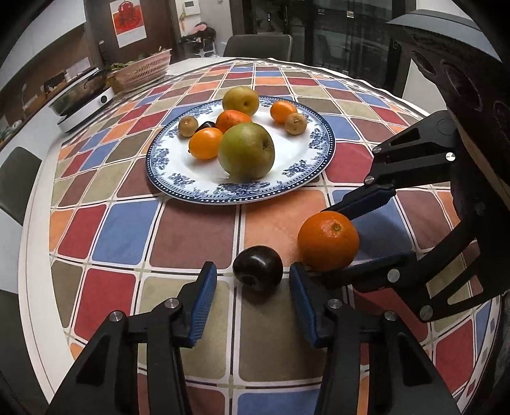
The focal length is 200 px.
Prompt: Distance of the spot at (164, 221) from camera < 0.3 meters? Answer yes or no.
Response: Yes

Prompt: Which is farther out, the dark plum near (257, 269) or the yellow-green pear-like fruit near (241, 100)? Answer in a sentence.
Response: From the camera's viewpoint, the farther of the dark plum near (257, 269) and the yellow-green pear-like fruit near (241, 100) is the yellow-green pear-like fruit.

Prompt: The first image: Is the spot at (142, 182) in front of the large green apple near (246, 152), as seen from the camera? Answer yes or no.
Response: No

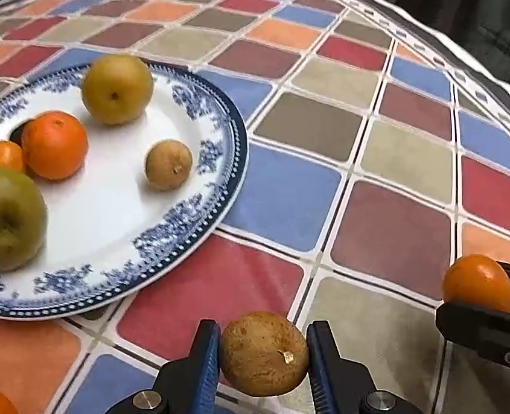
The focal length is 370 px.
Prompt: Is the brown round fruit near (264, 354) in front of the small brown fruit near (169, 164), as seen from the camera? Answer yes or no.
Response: Yes

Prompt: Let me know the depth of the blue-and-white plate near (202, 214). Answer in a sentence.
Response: From the look of it, the blue-and-white plate near (202, 214) is 0.178 meters from the camera.

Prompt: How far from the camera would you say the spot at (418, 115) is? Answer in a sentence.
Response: The distance from the camera to the spot at (418, 115) is 0.285 meters.

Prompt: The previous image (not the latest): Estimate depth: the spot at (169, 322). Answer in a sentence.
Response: The spot at (169, 322) lies at roughly 0.064 meters from the camera.

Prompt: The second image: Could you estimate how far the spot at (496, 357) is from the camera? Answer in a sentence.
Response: The spot at (496, 357) is at a depth of 0.104 meters.

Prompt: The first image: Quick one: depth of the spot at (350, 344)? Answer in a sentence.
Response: The distance between the camera and the spot at (350, 344) comes out to 0.051 meters.

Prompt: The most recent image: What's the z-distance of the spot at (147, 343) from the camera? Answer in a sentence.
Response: Relative to the camera, the spot at (147, 343) sits at a depth of 0.146 meters.

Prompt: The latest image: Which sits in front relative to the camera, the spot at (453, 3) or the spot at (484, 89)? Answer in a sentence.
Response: Depth-wise, of the spot at (453, 3) and the spot at (484, 89), the nearer is the spot at (484, 89).

